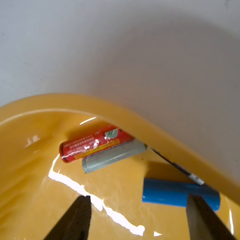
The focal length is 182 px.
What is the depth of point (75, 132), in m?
0.123
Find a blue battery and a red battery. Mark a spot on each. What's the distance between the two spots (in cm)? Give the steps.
Blue battery: pixel (164, 191), depth ≈ 11.6 cm
Red battery: pixel (94, 143), depth ≈ 11.6 cm
Difference in the image plane ≈ 5.3 cm
Depth difference = 11.6 − 11.6 = 0.0 cm
Distance = √(difference in the image plane² + depth difference²) = √(5.3² + 0.0²) = 5.3 cm
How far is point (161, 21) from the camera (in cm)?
11.5
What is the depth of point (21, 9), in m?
0.119
